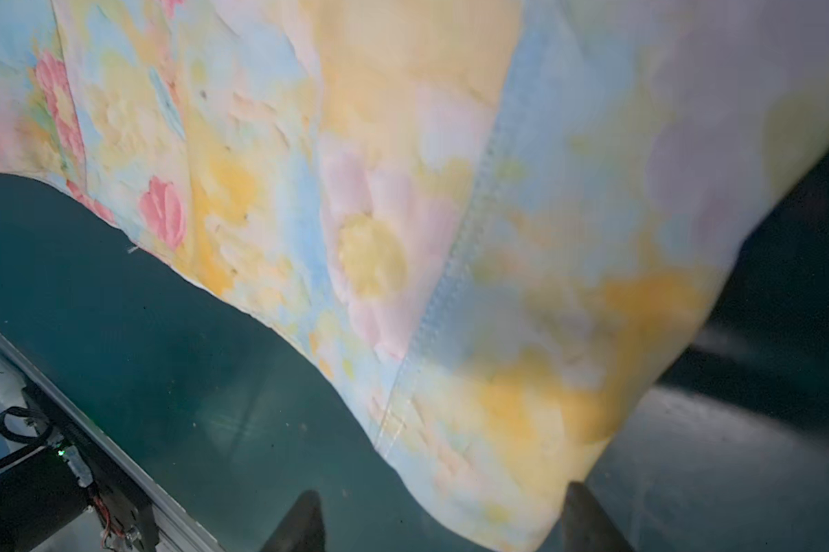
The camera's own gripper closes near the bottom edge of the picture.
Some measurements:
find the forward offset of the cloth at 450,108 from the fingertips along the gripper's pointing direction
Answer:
2.6 centimeters.
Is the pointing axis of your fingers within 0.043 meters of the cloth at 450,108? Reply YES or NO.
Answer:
NO.
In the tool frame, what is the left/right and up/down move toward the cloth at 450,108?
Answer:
Right 0.5 centimeters / up 7.1 centimeters.
